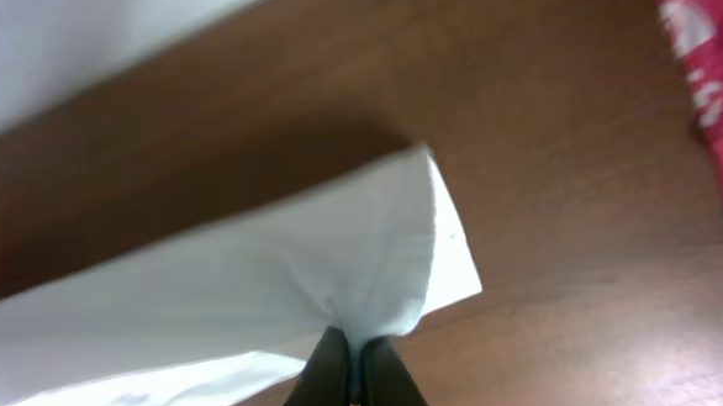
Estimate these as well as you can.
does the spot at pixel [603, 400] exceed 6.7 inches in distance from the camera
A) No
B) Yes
B) Yes
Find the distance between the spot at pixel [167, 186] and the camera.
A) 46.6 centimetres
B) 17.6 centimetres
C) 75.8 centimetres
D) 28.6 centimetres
A) 46.6 centimetres
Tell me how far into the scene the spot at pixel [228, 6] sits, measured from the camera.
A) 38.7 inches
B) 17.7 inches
B) 17.7 inches
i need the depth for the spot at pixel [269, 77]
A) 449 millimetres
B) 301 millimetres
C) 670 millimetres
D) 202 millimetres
A) 449 millimetres
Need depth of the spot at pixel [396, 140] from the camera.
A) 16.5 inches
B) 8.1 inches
A) 16.5 inches
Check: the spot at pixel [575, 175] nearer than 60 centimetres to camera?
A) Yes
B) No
A) Yes
